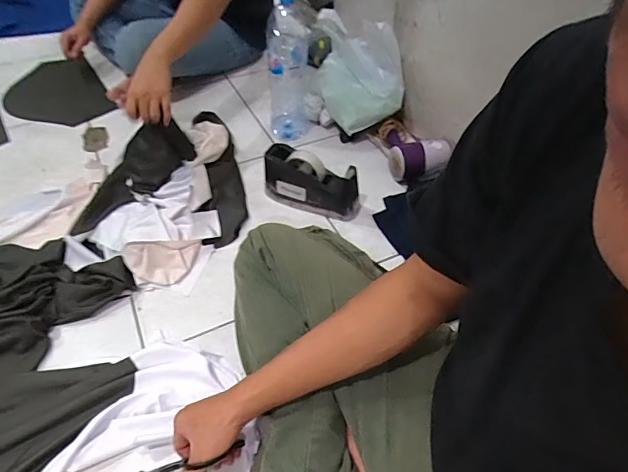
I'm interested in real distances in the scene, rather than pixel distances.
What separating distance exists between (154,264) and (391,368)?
1.531ft

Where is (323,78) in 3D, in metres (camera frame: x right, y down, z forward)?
(0.024, -0.387, 1.063)

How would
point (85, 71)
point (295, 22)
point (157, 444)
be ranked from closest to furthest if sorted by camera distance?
point (157, 444) < point (295, 22) < point (85, 71)

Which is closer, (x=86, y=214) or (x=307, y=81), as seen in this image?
(x=86, y=214)

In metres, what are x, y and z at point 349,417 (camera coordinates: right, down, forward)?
(0.042, 0.213, 0.508)

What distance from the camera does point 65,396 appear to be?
2.080ft

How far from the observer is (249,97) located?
123.7 centimetres

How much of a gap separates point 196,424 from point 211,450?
3.4 cm

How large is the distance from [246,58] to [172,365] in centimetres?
97.4

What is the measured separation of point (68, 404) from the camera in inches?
24.55

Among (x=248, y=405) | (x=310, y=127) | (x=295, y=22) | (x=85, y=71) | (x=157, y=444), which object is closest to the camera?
(x=248, y=405)

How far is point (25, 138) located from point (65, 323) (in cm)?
59.5

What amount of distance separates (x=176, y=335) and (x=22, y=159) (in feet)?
2.168

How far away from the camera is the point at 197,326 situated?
0.716 metres

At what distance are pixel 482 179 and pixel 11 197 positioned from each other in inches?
37.79

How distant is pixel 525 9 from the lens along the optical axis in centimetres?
76.0

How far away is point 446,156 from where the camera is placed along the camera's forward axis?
92.6 cm

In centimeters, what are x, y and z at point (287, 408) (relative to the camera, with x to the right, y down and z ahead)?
(-3.2, 20.6, 51.6)

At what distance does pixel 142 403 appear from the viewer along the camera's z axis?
617mm

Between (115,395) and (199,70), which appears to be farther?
(199,70)

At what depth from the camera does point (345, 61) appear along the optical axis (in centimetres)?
111.0

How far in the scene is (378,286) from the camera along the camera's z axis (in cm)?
49.3

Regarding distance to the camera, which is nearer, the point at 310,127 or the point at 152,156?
the point at 152,156
